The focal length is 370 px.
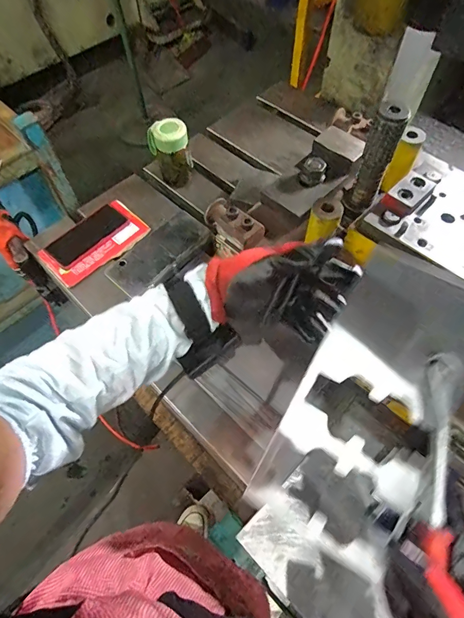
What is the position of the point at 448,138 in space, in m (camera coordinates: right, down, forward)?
(0.686, -0.543, 1.178)

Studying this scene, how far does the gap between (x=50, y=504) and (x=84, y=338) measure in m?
1.447

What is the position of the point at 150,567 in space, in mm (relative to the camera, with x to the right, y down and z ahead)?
(-93, 296, 425)

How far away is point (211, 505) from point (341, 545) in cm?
91.6

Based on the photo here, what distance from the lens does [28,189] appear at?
37.30 inches

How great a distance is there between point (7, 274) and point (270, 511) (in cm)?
101.0

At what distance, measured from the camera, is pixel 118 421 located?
5.145 feet

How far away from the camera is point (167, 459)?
1.362 metres

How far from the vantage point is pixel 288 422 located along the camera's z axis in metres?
0.322

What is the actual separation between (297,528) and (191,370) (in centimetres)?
28.8

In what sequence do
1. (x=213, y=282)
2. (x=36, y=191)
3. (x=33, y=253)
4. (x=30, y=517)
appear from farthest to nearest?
1. (x=30, y=517)
2. (x=36, y=191)
3. (x=33, y=253)
4. (x=213, y=282)

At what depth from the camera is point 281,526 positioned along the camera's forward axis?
1.645ft

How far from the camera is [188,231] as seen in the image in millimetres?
597

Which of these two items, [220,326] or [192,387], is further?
[192,387]

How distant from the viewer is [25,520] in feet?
4.648

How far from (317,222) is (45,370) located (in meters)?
0.356

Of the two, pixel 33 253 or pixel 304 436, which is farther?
pixel 33 253

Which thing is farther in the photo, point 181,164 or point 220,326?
point 181,164

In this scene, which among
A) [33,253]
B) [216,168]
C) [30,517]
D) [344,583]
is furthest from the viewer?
[30,517]

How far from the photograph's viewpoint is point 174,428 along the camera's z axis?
1311 millimetres

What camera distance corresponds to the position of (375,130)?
450mm

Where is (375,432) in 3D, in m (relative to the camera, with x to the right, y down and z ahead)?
(0.212, 0.183, 0.548)

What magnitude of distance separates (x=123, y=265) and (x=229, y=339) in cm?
25.9
